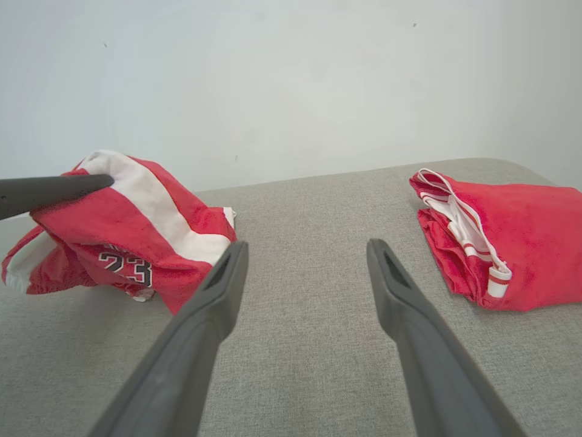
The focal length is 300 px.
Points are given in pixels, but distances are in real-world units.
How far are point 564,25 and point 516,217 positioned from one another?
0.570 m

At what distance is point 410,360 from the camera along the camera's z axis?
0.224 ft

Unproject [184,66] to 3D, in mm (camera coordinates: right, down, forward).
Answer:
(-203, -292, 607)

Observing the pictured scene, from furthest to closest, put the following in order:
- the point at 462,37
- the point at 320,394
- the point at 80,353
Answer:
1. the point at 462,37
2. the point at 80,353
3. the point at 320,394

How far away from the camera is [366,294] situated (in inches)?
9.58

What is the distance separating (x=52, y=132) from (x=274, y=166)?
0.478 meters

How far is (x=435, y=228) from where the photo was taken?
281mm

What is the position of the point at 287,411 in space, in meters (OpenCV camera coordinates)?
(-0.003, 0.124, 0.181)

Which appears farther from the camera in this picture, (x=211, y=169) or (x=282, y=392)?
(x=211, y=169)

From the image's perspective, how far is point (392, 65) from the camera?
585 mm

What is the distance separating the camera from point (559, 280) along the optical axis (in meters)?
0.204

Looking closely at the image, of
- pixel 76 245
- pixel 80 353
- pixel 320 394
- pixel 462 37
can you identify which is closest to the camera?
pixel 320 394

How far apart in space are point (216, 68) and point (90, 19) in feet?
0.767

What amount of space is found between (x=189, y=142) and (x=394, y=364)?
62.3cm

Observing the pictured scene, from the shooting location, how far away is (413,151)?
0.660 meters

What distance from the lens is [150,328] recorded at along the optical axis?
0.252 m

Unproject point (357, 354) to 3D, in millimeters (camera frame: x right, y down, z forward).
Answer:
(47, 98, 202)

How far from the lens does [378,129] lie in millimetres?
642

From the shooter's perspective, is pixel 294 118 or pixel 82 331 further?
pixel 294 118

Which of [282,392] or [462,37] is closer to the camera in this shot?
[282,392]

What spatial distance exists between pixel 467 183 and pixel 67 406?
40.7 centimetres

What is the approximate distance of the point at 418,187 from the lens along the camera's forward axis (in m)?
0.324

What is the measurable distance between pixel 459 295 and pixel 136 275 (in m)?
0.254
